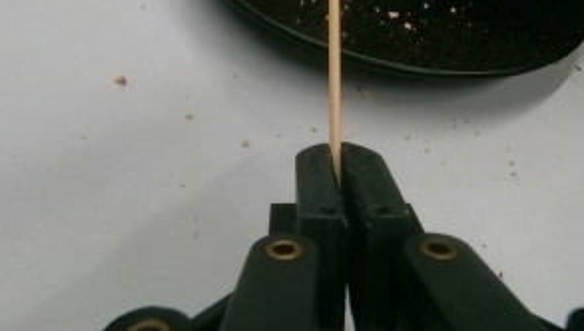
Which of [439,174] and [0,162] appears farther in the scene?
[439,174]

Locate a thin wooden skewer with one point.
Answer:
[335,36]

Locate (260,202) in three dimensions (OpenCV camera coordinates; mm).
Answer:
(-11, 12, 145)

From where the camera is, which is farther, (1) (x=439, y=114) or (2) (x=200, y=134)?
(1) (x=439, y=114)

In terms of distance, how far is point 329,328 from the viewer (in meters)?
0.081

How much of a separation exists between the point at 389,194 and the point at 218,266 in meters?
0.068

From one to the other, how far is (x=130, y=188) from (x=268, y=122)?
0.181 ft

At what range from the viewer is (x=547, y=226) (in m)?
0.154

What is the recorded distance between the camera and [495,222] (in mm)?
153

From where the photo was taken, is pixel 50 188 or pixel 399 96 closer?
pixel 50 188

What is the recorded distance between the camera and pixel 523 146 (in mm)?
176

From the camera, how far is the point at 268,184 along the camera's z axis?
0.149 meters

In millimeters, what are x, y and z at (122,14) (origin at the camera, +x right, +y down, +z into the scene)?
(-75, -67, 190)

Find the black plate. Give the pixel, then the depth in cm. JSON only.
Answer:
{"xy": [505, 26], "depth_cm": 20.0}

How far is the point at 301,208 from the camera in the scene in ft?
0.263

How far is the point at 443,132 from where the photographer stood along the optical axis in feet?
0.571

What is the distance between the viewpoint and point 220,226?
5.43 inches

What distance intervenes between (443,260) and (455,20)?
0.548 ft
